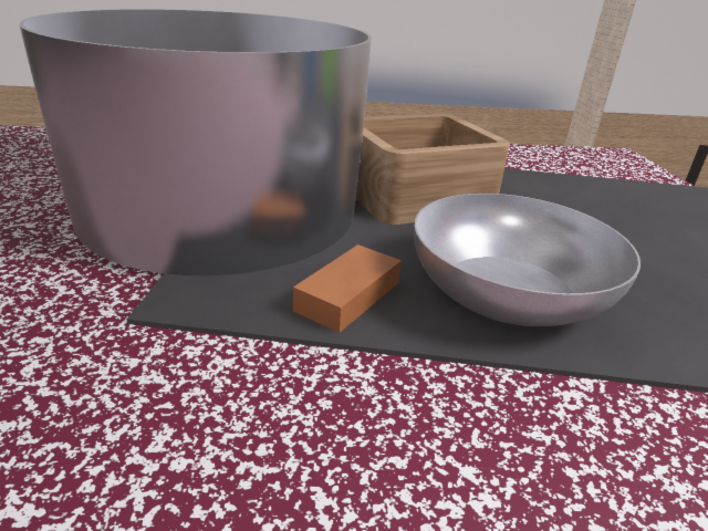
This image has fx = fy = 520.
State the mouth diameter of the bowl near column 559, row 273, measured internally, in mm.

109 millimetres

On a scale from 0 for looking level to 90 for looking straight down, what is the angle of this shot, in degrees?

30 degrees

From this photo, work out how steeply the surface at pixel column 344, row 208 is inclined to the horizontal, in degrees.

87 degrees

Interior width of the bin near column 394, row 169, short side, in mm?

70 millimetres

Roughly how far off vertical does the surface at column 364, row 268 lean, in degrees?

90 degrees

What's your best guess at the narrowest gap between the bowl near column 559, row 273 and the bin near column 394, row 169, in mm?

39 millimetres

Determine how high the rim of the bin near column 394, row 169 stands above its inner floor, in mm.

41 millimetres

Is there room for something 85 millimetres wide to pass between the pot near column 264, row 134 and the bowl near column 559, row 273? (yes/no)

no

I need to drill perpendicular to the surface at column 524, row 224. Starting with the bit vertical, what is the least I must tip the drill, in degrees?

61 degrees

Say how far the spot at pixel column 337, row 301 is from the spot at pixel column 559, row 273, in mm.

136 millimetres

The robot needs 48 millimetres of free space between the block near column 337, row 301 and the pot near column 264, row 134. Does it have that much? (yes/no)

no

